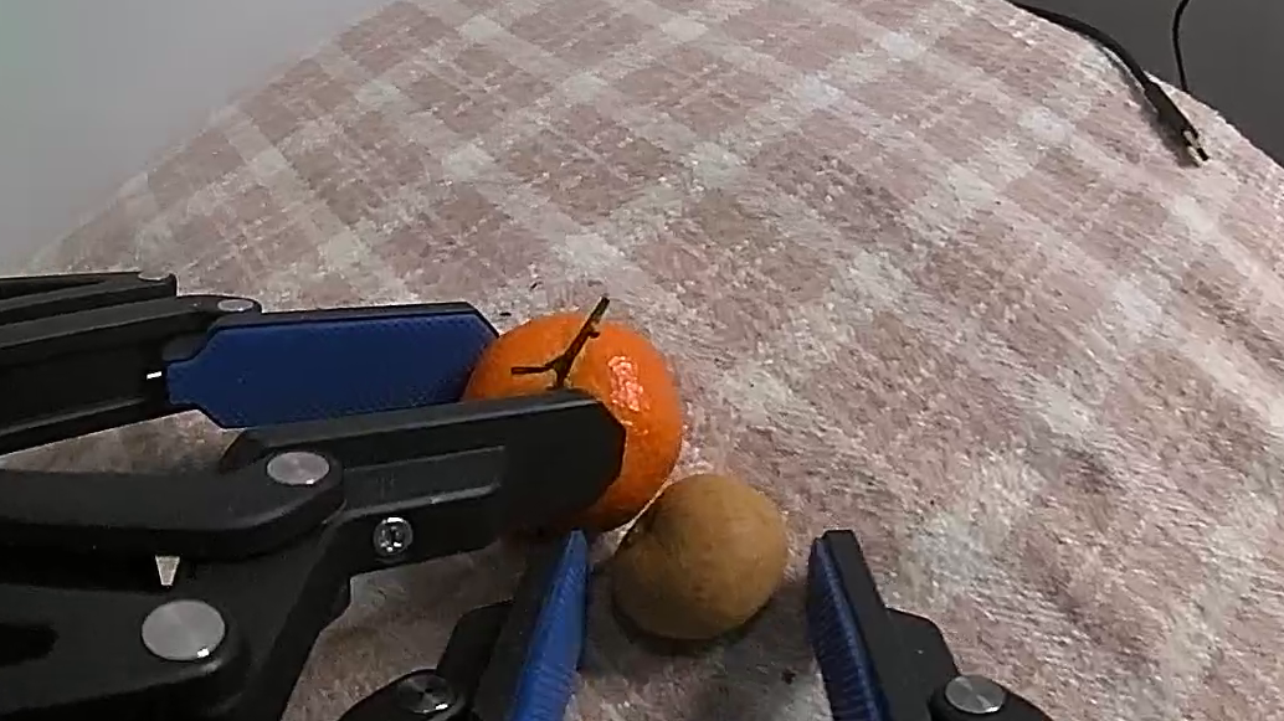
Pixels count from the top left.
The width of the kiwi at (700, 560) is 2.4 centimetres.
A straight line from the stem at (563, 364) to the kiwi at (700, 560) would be 3.7 centimetres long.
